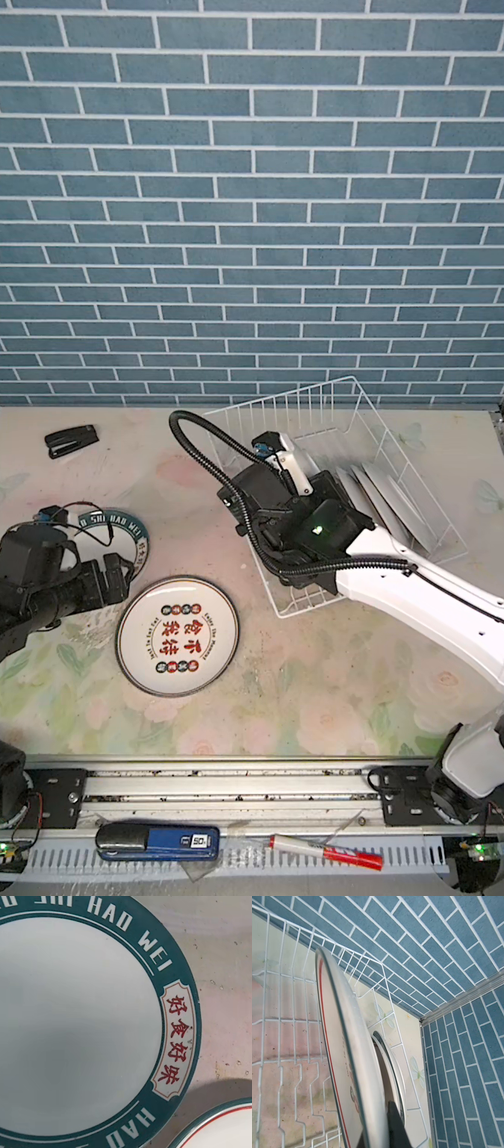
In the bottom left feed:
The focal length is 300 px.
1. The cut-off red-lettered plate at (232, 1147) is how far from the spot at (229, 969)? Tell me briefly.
It comes to 14.4 cm.
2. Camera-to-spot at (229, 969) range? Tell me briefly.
About 26.8 cm.
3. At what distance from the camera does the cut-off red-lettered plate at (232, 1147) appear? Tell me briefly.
It's roughly 22.0 cm from the lens.
